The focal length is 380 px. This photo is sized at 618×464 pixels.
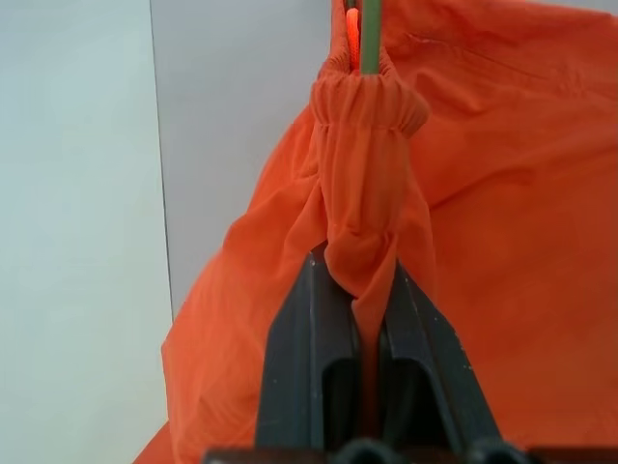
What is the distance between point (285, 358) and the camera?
6.2 centimetres

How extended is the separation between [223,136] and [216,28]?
0.439ft

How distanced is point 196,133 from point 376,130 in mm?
307

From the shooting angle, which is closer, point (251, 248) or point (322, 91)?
point (322, 91)

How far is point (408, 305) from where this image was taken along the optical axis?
0.07m

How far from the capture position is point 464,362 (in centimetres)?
6.3

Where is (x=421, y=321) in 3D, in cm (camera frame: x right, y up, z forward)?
(2.0, -1.5, 6.6)

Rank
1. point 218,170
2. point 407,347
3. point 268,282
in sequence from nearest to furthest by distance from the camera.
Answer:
point 407,347 → point 268,282 → point 218,170

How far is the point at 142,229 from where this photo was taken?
328 millimetres

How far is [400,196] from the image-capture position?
0.07 metres

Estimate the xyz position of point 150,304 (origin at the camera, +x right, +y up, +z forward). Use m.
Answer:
(-0.126, -0.057, 0.300)

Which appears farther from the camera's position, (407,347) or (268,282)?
(268,282)

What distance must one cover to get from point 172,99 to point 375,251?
35.8 cm

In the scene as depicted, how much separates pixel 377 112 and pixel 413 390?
4.7 cm

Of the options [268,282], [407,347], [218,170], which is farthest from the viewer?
[218,170]

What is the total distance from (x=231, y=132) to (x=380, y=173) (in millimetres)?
284

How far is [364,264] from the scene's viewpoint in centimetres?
6.9

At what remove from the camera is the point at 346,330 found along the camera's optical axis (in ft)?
0.21

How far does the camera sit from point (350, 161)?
2.66 inches

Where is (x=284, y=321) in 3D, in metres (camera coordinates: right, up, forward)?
(-0.004, -0.015, 0.067)

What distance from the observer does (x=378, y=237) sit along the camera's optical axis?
0.227 feet

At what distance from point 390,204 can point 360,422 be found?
0.128ft

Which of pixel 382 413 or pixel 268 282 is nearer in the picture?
pixel 382 413
